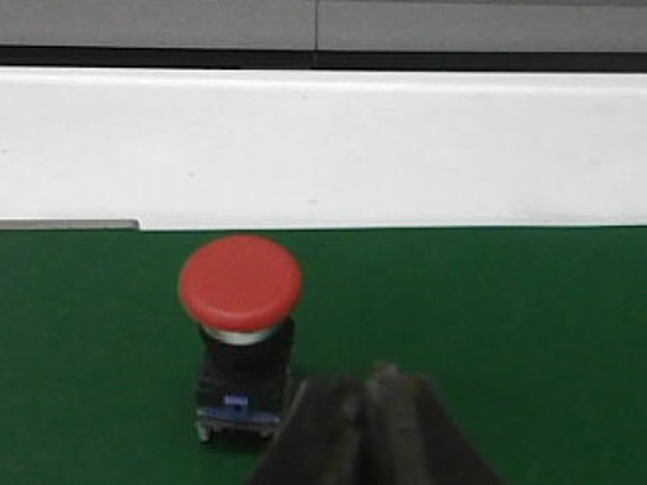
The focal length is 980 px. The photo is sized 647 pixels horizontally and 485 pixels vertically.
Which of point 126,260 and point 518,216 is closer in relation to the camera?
point 126,260

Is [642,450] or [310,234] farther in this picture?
[310,234]

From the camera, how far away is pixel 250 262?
325 millimetres

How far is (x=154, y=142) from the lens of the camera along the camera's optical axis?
559mm

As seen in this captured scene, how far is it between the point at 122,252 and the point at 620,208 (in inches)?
10.66

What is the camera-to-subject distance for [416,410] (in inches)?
4.08

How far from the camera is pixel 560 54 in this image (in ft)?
2.001

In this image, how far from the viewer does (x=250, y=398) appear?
33.5 centimetres

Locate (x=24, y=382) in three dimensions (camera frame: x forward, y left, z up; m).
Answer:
(0.366, 0.109, -0.051)

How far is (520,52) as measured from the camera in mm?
609

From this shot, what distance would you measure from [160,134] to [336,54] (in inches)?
4.90

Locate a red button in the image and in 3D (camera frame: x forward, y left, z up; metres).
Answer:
(242,334), at (0.317, 0.026, -0.029)

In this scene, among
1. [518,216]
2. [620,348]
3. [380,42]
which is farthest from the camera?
[380,42]

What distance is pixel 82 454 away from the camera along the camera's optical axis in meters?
0.345

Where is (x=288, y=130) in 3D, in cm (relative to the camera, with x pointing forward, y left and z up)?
(56.8, 2.0, 6.5)

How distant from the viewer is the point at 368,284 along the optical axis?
40.1 cm

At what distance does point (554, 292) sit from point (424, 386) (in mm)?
299

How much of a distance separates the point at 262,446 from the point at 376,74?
314 millimetres
